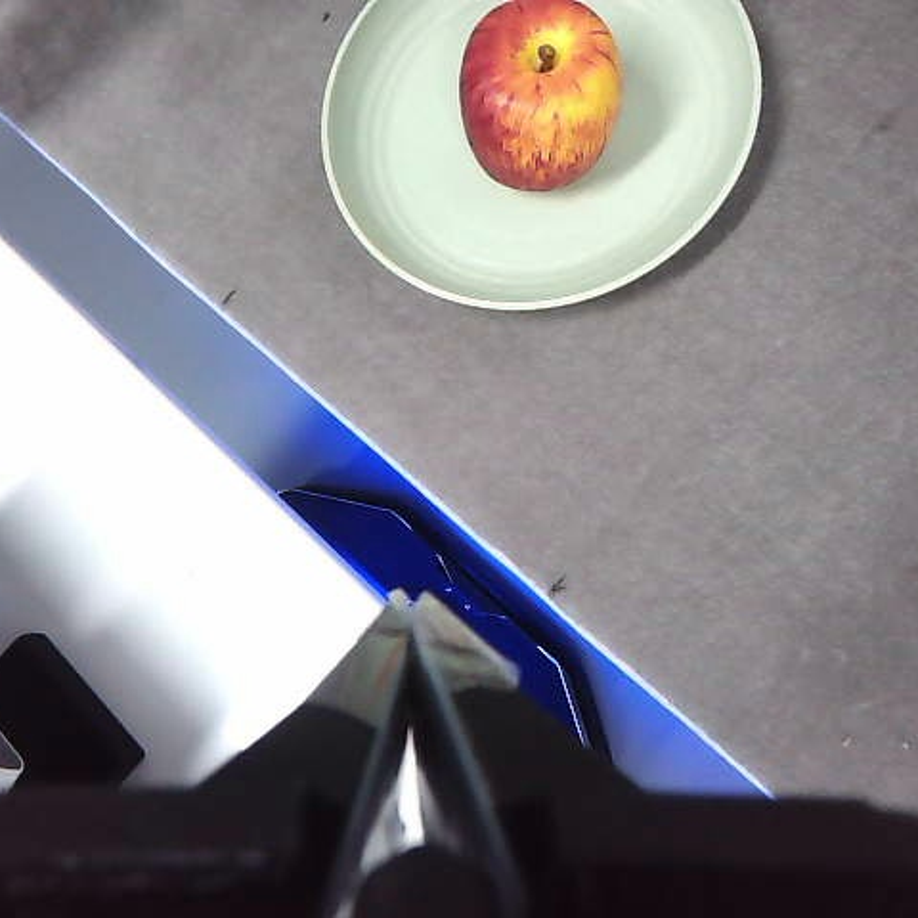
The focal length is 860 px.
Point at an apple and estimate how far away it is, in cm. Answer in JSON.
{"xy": [542, 90], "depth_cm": 35.4}
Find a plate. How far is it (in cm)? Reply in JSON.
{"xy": [417, 190], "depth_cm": 43.1}
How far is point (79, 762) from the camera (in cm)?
40.8
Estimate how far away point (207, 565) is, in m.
0.42
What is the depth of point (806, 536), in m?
0.36
